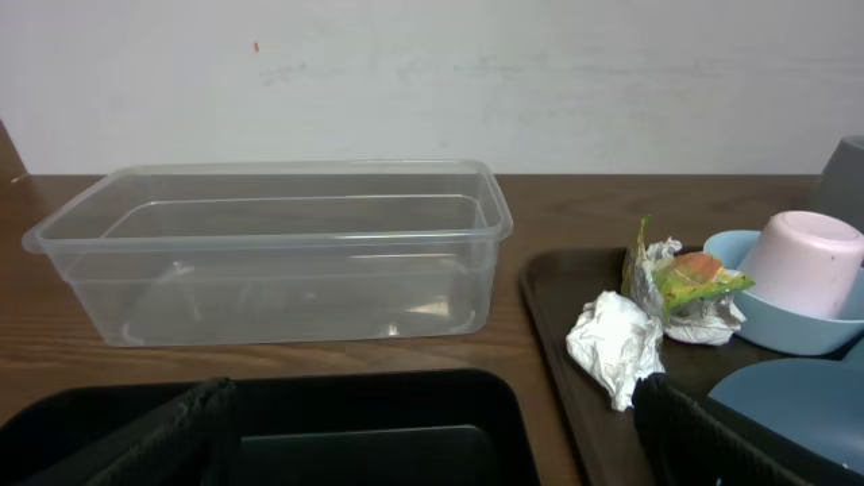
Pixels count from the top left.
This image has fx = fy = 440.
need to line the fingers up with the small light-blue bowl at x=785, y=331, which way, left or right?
Right, no doubt.
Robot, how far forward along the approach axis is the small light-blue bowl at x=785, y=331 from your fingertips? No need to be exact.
17 cm along the approach axis.
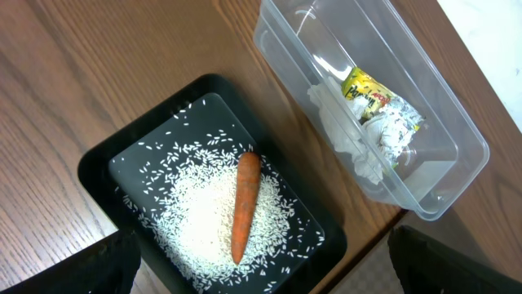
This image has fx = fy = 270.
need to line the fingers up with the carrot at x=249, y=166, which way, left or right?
Left, no doubt.
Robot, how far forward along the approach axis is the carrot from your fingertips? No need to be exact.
20 cm along the approach axis.
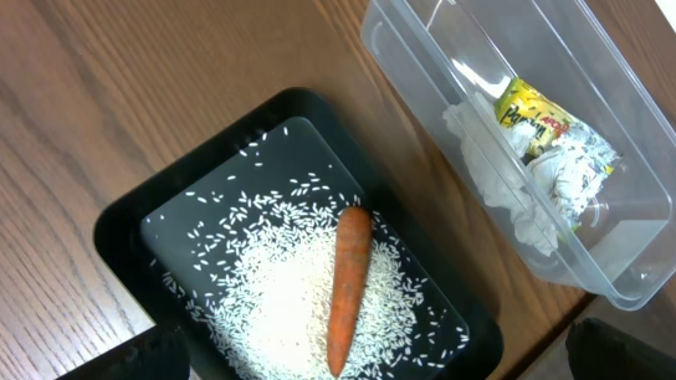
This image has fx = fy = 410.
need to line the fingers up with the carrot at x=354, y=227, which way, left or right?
Left, no doubt.
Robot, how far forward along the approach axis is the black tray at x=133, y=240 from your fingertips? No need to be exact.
18 cm along the approach axis.
